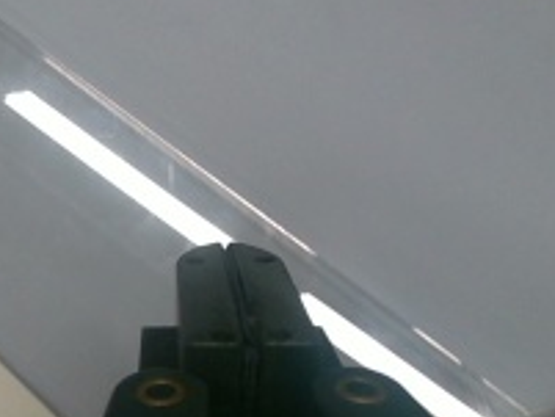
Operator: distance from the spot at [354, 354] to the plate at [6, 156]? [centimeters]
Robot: 10.3 cm
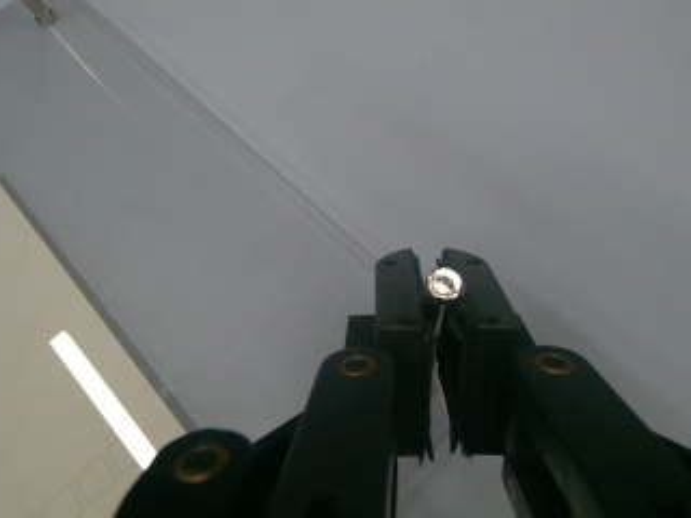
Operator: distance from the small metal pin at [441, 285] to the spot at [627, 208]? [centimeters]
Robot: 8.9 cm
